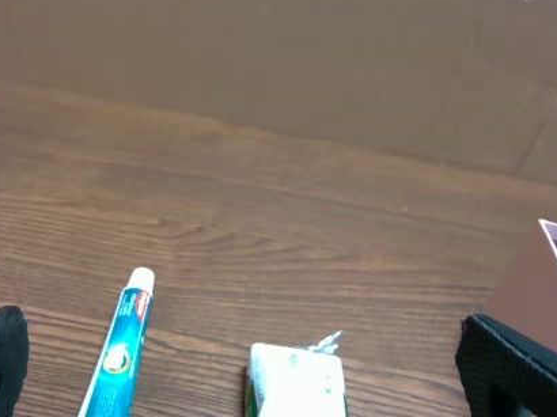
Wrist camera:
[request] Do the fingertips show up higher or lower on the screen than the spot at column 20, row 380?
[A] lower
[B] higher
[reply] B
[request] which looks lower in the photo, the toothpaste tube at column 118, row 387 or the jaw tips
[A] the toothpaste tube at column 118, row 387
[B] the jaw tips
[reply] A
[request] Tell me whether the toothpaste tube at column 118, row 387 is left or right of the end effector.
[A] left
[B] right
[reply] A
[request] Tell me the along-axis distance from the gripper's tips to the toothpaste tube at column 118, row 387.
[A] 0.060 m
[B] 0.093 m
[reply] B
